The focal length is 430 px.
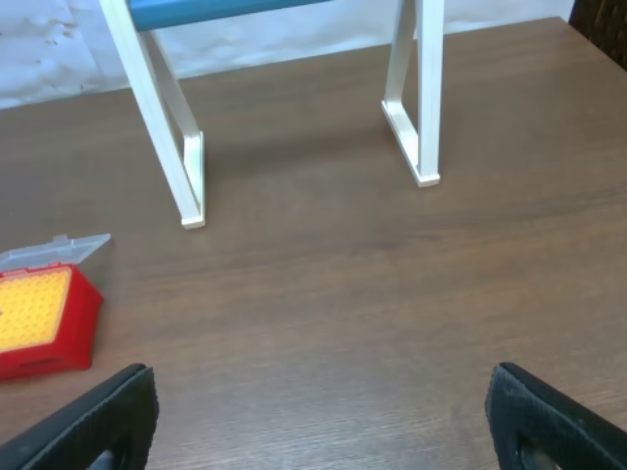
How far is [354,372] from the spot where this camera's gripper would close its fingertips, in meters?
0.30

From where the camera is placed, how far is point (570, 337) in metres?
0.38

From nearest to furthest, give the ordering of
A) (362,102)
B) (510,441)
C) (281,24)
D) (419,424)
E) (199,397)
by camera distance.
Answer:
(510,441)
(419,424)
(199,397)
(362,102)
(281,24)

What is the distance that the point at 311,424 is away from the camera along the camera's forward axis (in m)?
0.36

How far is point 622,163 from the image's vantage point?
50.2 centimetres

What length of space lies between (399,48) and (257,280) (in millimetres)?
320

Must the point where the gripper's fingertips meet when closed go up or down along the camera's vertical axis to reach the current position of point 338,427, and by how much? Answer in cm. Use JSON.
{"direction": "down", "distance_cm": 12.5}

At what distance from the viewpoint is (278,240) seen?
0.48 metres

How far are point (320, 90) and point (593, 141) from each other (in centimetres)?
37.7

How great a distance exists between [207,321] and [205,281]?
0.160 ft

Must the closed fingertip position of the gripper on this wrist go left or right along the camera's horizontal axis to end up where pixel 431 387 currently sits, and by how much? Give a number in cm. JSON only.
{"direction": "right", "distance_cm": 10.0}

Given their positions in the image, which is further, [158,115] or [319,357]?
[158,115]

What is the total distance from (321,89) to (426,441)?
19.95 inches

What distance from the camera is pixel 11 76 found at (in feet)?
2.20

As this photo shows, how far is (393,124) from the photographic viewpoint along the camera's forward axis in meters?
0.57

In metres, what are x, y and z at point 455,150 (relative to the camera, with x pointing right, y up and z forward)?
(0.181, 0.108, 0.544)

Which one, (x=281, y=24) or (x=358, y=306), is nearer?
(x=358, y=306)

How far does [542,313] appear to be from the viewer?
39.7 centimetres

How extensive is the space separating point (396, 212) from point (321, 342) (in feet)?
0.58

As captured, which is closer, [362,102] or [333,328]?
[333,328]

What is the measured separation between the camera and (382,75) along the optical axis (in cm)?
66.5

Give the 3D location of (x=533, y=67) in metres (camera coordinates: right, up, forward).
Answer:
(0.334, 0.254, 0.641)

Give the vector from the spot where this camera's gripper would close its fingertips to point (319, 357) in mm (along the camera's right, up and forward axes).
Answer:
(4, -77, 296)

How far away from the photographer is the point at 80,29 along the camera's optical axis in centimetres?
63.7

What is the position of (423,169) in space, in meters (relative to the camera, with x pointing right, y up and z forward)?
(0.129, 0.077, 0.498)

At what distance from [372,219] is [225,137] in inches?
10.04

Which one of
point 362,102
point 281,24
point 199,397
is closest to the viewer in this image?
point 199,397
